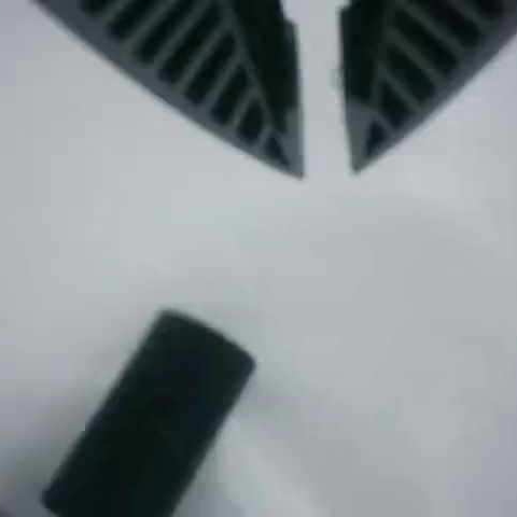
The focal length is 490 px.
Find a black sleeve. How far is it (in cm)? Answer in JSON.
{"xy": [155, 414], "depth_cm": 16.7}
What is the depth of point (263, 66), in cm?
8.0
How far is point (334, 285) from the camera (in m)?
0.180
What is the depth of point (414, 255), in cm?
17.2
